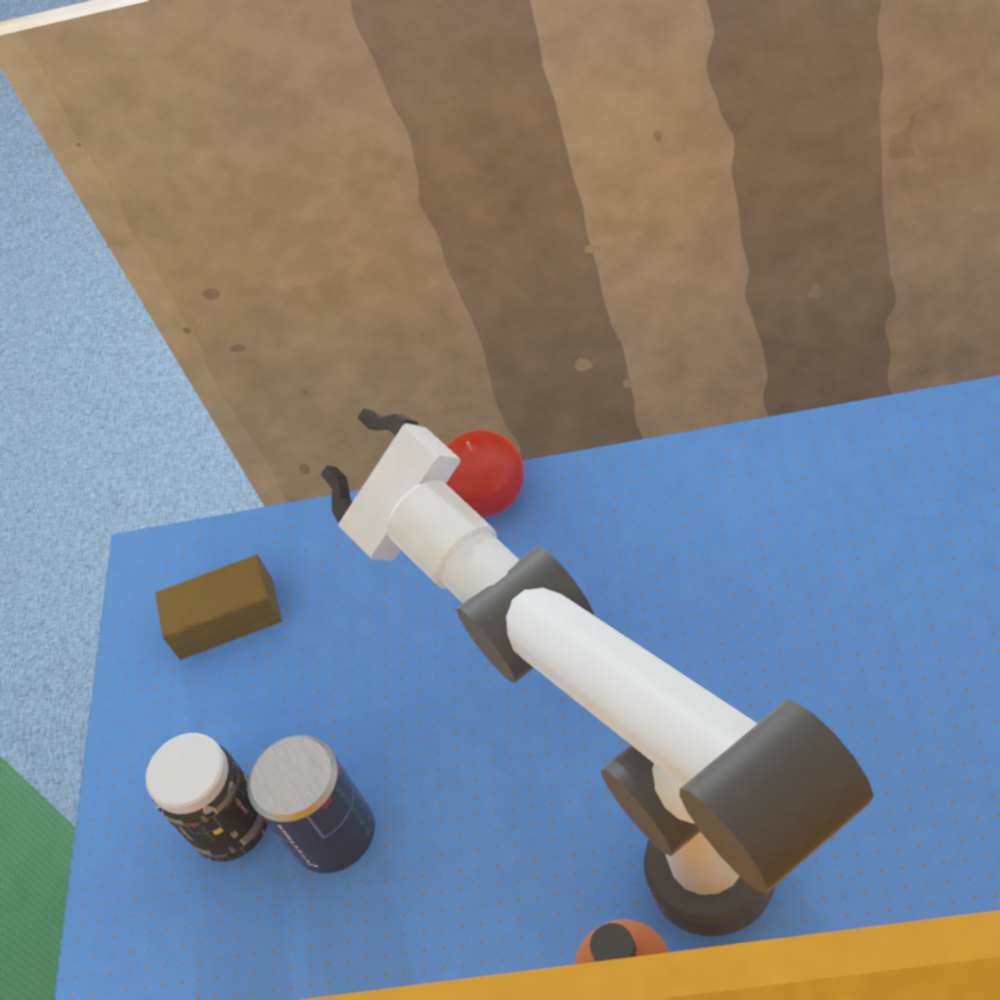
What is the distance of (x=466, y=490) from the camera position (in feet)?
4.754

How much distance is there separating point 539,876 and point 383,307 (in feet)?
2.569

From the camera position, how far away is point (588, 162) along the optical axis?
1.684 m

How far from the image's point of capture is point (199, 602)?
1464 millimetres

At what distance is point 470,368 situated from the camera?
6.348 feet

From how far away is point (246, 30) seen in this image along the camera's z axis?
5.029ft

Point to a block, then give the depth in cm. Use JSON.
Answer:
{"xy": [218, 607], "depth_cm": 145.6}

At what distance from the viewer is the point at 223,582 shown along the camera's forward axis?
1.471 metres

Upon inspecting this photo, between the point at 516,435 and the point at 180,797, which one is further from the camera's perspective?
the point at 516,435

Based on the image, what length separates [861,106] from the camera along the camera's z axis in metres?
1.640

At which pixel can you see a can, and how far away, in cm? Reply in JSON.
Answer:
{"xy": [311, 804], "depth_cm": 124.0}

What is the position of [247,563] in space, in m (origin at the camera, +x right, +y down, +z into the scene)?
(-0.231, 0.058, 1.478)

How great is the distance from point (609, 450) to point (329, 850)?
1.516 ft

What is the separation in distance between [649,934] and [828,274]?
3.089 feet

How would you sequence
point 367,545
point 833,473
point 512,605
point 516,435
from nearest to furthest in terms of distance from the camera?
point 512,605 < point 367,545 < point 833,473 < point 516,435

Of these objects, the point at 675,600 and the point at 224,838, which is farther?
the point at 675,600

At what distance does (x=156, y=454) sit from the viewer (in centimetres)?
256.8

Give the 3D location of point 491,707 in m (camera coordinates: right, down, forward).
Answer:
(-0.007, 0.178, 1.381)

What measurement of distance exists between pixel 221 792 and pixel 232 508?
1.214m
